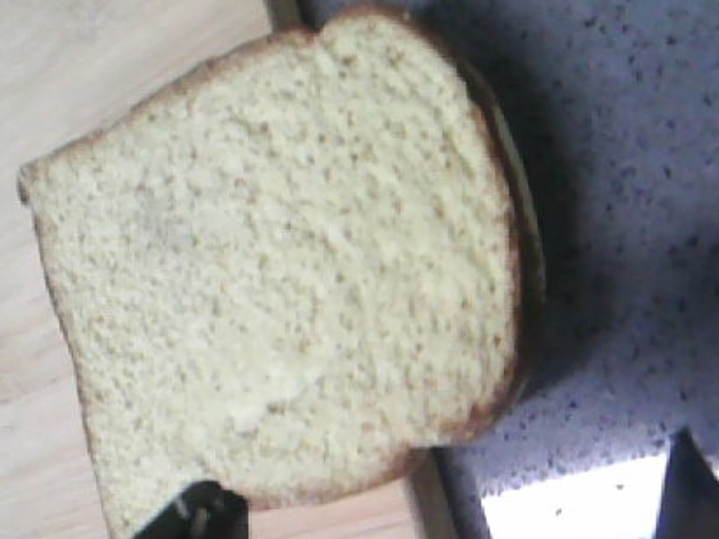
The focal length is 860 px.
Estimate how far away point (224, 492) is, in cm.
10.8
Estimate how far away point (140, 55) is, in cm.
25.3
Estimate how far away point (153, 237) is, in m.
0.228
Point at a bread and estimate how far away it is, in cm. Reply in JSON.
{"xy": [291, 251], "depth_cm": 20.5}
